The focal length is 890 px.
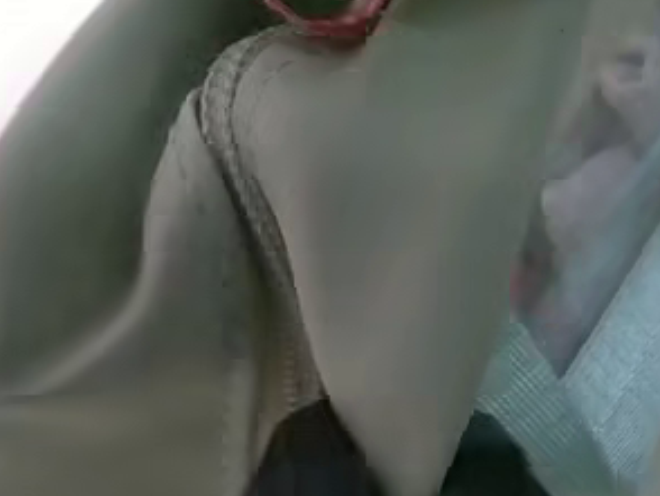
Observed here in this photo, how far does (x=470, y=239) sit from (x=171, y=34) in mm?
54

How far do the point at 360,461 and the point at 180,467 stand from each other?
0.140ft

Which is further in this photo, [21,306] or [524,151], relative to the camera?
[21,306]

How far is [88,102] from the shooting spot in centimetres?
11.2

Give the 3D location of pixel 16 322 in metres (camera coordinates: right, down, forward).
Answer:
(-0.039, 0.009, 0.109)

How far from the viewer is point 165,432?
109 millimetres

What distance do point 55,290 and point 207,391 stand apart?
0.02 m

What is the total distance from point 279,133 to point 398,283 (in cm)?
2.1

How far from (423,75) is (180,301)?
0.130ft

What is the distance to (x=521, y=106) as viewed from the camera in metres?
0.08

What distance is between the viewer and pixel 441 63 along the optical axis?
8.1 cm

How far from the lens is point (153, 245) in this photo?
0.10 m

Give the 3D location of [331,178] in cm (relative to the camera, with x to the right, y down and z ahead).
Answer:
(0.0, -0.6, 8.4)

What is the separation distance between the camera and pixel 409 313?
77 millimetres

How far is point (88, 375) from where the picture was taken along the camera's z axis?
107mm

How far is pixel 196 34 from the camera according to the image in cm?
11.3

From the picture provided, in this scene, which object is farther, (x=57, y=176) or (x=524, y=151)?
(x=57, y=176)

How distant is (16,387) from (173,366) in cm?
2.0

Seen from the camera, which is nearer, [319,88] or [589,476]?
[319,88]

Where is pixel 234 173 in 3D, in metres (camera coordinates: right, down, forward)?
(-0.010, -0.008, 0.097)

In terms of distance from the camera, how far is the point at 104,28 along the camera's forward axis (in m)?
0.12
